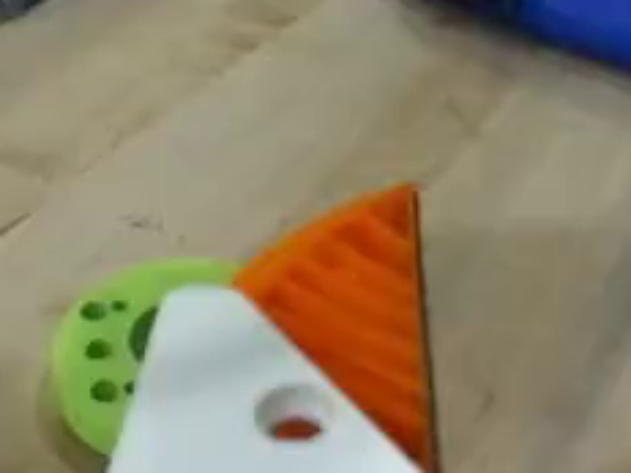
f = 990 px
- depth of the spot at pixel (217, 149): 48.6cm
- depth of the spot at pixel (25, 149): 47.8cm
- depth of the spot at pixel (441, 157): 49.0cm
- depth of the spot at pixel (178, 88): 52.5cm
